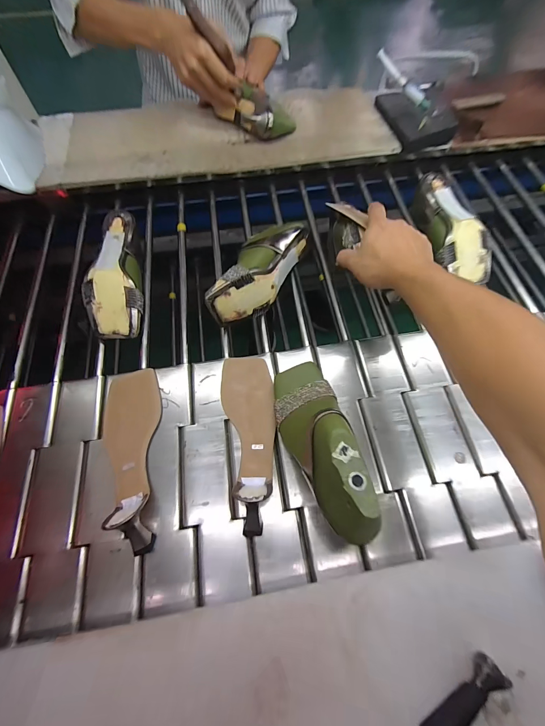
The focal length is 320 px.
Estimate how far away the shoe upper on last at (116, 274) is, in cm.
53.2
